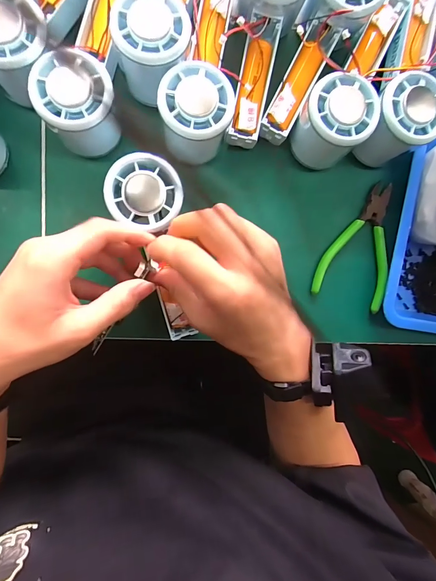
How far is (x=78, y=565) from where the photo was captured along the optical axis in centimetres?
20.0

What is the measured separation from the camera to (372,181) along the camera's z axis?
1.034 ft

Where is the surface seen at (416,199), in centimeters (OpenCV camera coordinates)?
(18.5, -8.6, 29.7)

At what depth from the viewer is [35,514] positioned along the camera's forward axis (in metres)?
0.243

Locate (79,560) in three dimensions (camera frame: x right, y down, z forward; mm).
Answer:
(-89, 172, 204)

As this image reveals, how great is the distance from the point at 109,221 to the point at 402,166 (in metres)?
0.276

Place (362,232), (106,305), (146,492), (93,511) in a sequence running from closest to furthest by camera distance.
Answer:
(106,305) → (93,511) → (146,492) → (362,232)

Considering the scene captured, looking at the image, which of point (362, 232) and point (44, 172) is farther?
point (362, 232)

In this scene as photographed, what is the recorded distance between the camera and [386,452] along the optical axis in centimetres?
110.8

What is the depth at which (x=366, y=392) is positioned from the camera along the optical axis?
875 millimetres

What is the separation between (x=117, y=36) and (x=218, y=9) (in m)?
0.093

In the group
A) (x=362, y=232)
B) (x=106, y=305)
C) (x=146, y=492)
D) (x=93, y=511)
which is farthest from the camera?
(x=362, y=232)

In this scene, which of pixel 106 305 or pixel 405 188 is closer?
pixel 106 305

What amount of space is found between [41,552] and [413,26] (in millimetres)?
495

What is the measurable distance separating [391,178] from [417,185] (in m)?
0.026

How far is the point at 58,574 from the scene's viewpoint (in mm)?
194

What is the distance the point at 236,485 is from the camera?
29.9 centimetres

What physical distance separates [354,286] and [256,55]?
23.3cm

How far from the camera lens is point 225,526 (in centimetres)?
25.0

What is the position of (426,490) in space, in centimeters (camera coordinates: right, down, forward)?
(66.9, 64.3, 102.1)

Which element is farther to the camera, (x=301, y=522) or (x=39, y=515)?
(x=301, y=522)

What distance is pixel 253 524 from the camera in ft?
0.858

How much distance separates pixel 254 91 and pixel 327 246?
0.156 metres
